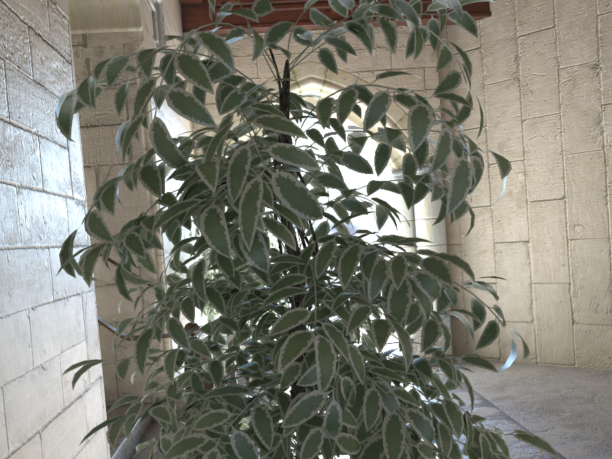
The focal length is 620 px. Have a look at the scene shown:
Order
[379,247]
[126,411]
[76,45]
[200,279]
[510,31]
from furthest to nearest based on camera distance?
[510,31] > [76,45] > [379,247] > [126,411] > [200,279]

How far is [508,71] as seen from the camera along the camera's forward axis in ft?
17.1

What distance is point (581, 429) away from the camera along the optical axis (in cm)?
345

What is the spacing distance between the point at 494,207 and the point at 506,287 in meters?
0.70

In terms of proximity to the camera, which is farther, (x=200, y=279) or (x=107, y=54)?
(x=107, y=54)

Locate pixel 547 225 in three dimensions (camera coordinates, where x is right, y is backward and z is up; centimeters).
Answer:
(196, -504, 3)

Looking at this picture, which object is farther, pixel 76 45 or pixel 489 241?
pixel 489 241

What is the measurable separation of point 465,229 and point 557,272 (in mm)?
881

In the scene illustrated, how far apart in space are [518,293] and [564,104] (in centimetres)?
157

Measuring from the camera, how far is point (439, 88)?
3.57 feet

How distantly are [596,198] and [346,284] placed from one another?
15.0 feet

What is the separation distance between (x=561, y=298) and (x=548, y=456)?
7.08 ft

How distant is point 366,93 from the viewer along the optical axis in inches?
36.3

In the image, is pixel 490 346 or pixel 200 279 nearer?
pixel 200 279

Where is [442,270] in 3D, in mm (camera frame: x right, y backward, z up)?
(160, -725, -49)

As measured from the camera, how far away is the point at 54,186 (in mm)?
1626

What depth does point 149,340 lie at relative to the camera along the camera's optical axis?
80 centimetres

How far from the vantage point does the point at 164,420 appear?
815mm

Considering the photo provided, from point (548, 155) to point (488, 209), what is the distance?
26.0 inches

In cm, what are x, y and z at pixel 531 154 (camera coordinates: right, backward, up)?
(185, -512, 62)

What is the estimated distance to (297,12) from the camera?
5209 millimetres

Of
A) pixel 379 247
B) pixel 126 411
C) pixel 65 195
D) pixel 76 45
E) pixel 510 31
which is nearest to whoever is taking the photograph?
pixel 126 411

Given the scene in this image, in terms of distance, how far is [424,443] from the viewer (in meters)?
0.83
